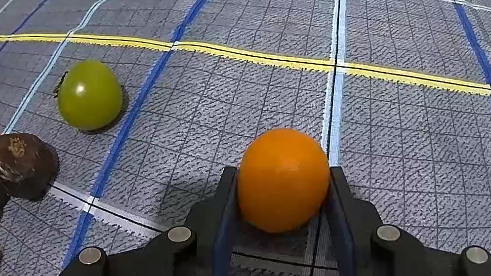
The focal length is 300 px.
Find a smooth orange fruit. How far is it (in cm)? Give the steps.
Pixel: (284, 172)
Edges: (241, 161), (322, 201)
Span in the image = sqrt((322 - 241)**2 + (201 - 161)**2) = 90 px
True span ~ 3.2 cm
Depth = focal length * true span / span in the image = 300 * 3.2 / 90 = 10.7 cm
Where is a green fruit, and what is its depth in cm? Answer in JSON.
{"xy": [90, 91], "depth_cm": 12.8}
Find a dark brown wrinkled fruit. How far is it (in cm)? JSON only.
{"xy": [24, 165], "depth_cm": 10.7}
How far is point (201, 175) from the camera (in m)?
0.13
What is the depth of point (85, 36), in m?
0.20
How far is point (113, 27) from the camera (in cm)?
20.3
